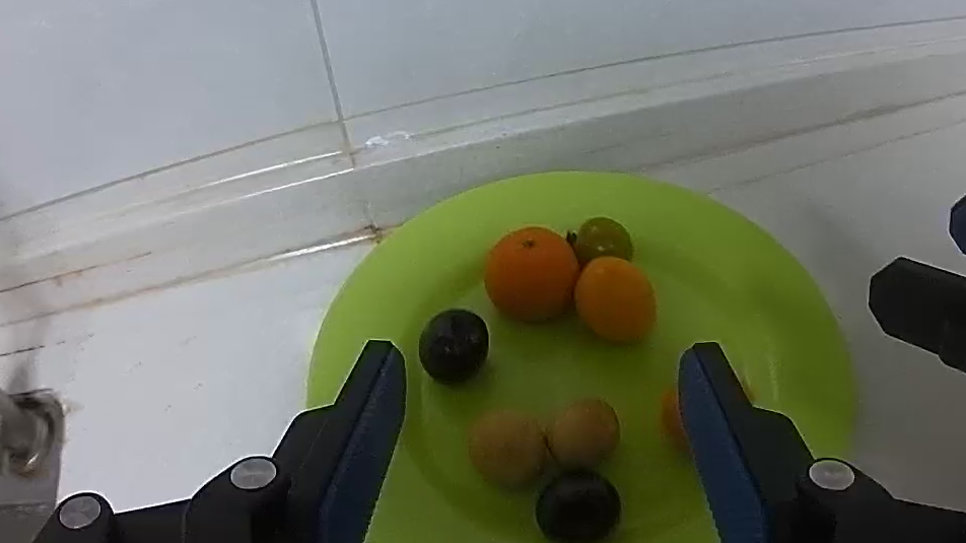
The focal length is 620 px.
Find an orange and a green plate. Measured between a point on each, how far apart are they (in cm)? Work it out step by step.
Orange: pixel (529, 275), depth ≈ 25.5 cm
Green plate: pixel (461, 540), depth ≈ 19.0 cm
Difference in the image plane ≈ 8.8 cm
Depth difference = 25.5 − 19.0 = 6.5 cm
Distance = √(difference in the image plane² + depth difference²) = √(8.8² + 6.5²) = 10.9 cm
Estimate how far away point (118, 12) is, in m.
0.21
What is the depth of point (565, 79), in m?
0.32
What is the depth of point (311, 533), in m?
0.07
